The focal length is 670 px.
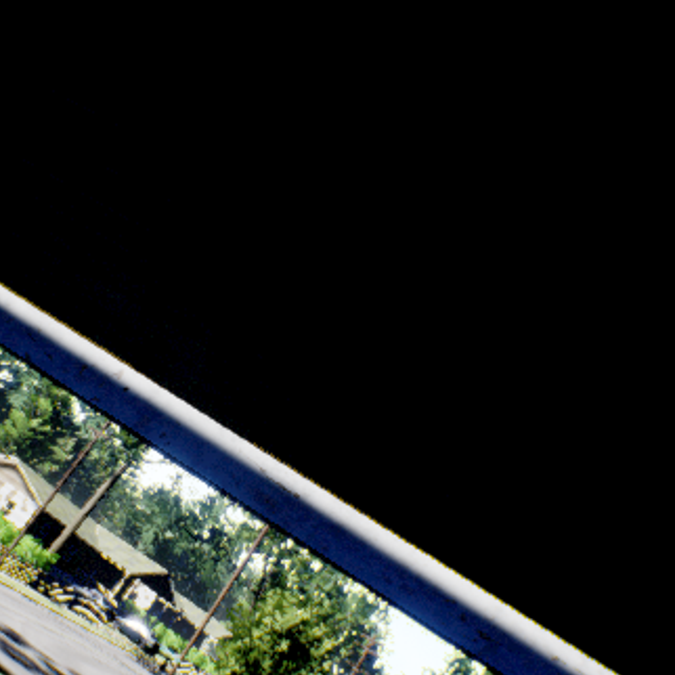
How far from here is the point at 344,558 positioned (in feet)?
11.1

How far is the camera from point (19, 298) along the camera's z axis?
381cm

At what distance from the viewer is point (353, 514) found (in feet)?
11.5

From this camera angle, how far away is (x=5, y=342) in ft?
12.0

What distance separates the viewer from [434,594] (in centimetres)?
339

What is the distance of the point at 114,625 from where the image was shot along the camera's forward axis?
51394 mm

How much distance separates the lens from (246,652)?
2516cm

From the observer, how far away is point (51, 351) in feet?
12.1

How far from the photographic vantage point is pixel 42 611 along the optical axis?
30.4m

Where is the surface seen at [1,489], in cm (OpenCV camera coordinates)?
(-2944, 1342, 5326)
